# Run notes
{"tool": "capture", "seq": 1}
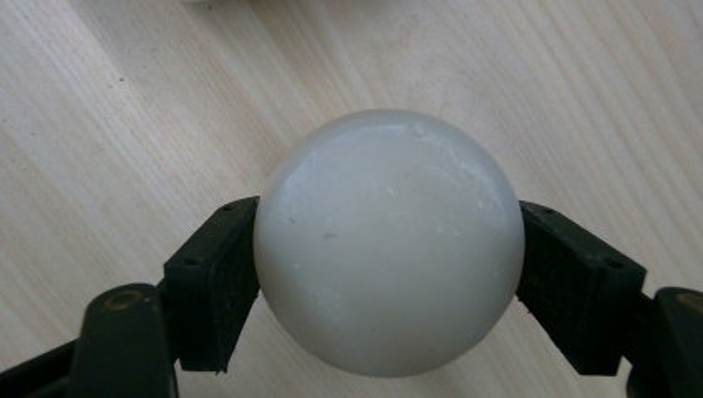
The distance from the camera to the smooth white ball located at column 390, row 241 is 0.076 meters.
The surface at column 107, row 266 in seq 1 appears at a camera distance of 0.142 meters.
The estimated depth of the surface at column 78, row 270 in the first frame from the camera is 0.141 meters.
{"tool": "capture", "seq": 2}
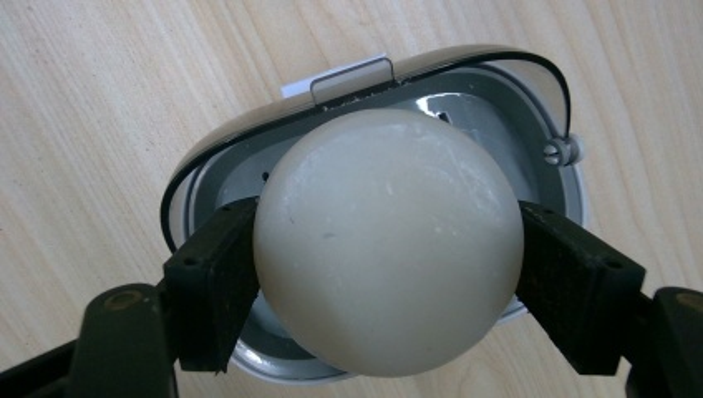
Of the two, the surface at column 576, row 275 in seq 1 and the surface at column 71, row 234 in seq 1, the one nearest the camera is the surface at column 576, row 275 in seq 1.
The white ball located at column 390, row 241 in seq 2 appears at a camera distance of 0.076 meters.
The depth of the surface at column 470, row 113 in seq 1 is 0.148 meters.
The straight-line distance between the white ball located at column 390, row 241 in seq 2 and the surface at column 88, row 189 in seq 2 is 0.139 meters.
